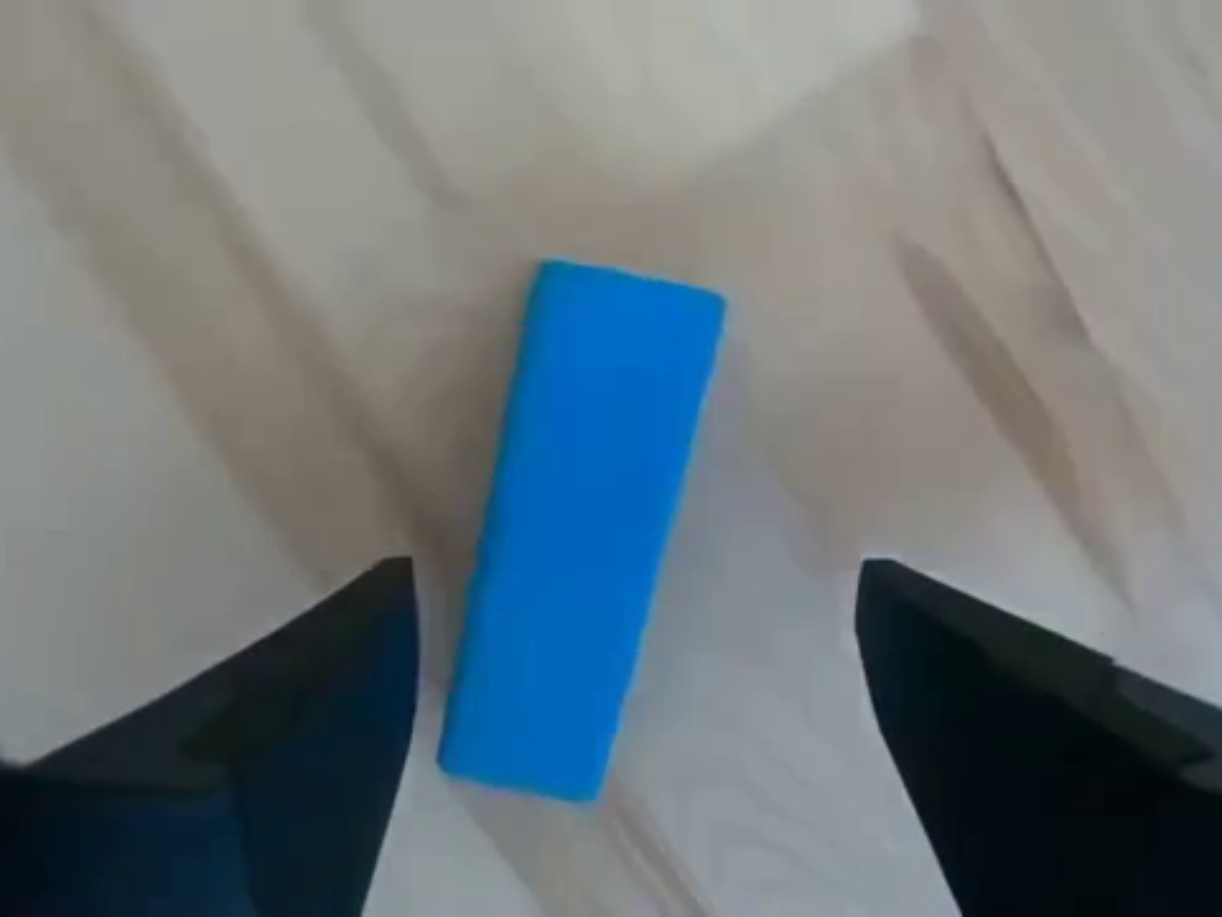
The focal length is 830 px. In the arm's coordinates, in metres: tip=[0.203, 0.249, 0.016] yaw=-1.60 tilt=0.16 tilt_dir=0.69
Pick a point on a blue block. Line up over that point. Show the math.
Blue block: at (589, 520)
Going straight down, the gripper lands at: (654, 597)
Offset right in the image ≈ -0.008 m
Offset up in the image ≈ 0.012 m
Image right, in the arm's axes = (cos(yaw), sin(yaw)) = (cos(-1.60), sin(-1.60)) = (-0.029, -1.000)
Image up, in the arm's axes = (-sin(yaw), cos(yaw)) = (1.000, -0.029)
Move = offset right × image right + offset up × image up = -0.008 × (-0.029, -1.000) + 0.012 × (1.000, -0.029) = (0.012, 0.008) m
New position = tip + move = (0.203, 0.249) + (0.012, 0.008) = (0.215, 0.257) m
Distance to move = √(0.012² + 0.008²) = 0.014 m
Lined up already (within 0.02 m)? 0.014 < 0.02, so yes
